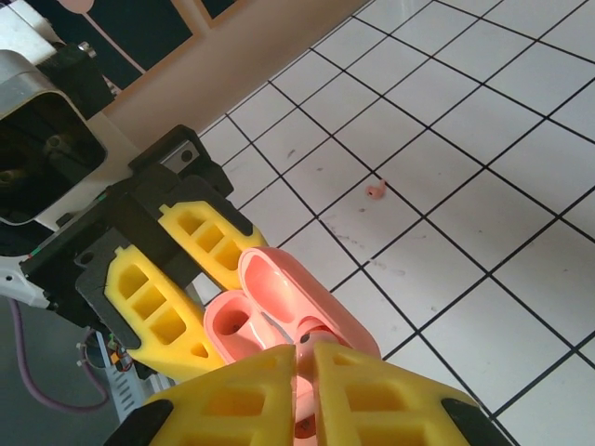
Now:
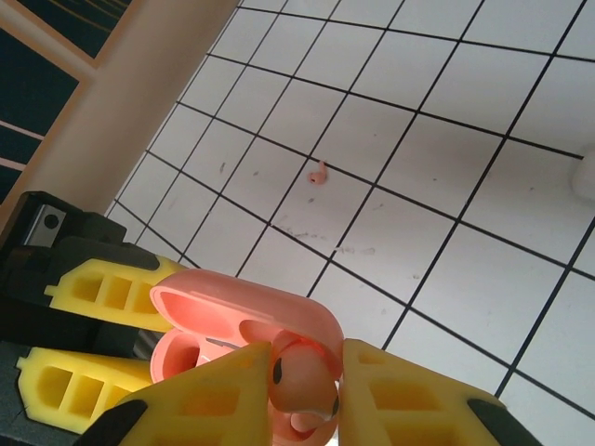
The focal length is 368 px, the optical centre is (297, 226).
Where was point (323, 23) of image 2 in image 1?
[426, 58]
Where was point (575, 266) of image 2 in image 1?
[581, 350]
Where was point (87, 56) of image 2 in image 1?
[208, 15]
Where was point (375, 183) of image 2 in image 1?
[425, 215]
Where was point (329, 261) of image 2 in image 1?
[360, 268]
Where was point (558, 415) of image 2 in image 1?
out of view
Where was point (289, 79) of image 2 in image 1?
[378, 97]
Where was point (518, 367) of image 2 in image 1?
[498, 418]
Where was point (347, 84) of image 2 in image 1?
[429, 120]
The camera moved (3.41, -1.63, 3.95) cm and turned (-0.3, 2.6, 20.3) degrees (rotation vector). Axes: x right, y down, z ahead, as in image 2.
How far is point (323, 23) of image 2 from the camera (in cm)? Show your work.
Match in image 1: (426, 58)
Lens distortion: small
Corrected for the turn = (426, 58) rotated by (0.3, -2.6, -20.3) degrees = (343, 26)
Shift in x = 343 - 323 = 20 px
Pixels from centre = 343 - 297 = 46 px
Depth = (focal length * move right - pixels from centre * move ahead) / shift = (368 * 3.41 - 46 * 3.95) / 20 = (1254.88 - 181.7) / 20 = 1073.18 / 20 = 53.7 cm
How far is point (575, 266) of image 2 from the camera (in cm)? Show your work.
Match in image 1: (581, 350)
Lens distortion: small
Corrected for the turn = (581, 350) rotated by (0.3, -2.6, -20.3) degrees = (579, 244)
Shift in y = 244 - 266 = -22 px
Pixels from centre = 244 - 226 = 18 px
Depth = (focal length * move down - pixels from centre * move ahead) / shift = (368 * (-1.63) - 18 * 3.95) / (-22) = (-599.84 - 71.1) / (-22) = -670.94 / (-22) = 30.5 cm
